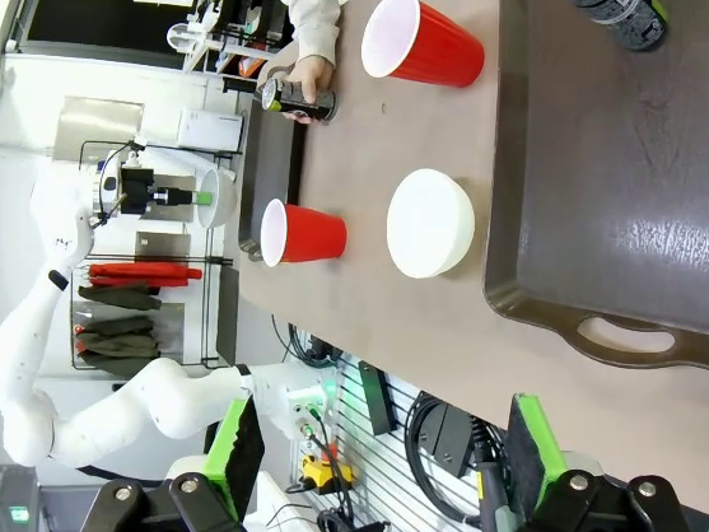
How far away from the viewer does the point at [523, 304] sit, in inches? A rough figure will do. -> 16 in
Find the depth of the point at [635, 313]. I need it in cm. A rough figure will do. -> 31 cm
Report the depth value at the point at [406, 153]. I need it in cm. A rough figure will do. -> 57 cm
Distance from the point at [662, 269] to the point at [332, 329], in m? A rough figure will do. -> 0.51 m
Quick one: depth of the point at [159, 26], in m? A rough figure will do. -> 2.94 m
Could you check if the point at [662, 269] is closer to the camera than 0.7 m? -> yes
